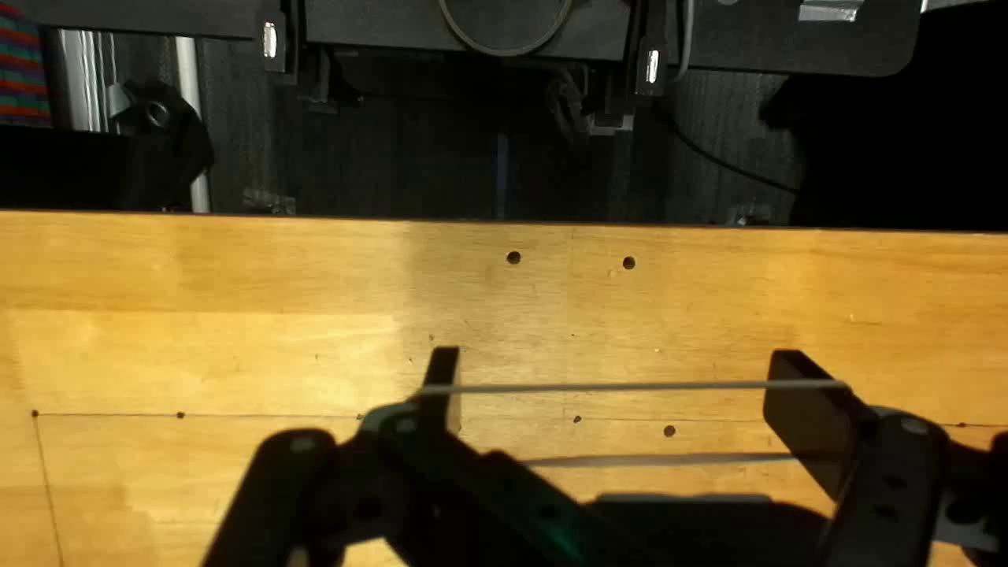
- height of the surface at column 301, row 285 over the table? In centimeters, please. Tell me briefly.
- The surface at column 301, row 285 is 0.0cm above the table.
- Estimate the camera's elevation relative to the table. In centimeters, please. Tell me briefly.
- The lens's height over the table is 39.4cm.
